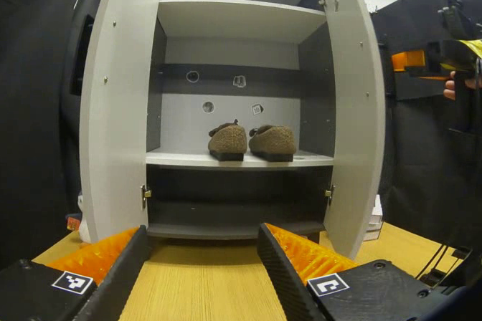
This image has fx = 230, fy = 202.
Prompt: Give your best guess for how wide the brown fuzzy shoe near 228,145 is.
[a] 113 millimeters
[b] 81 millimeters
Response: [b]

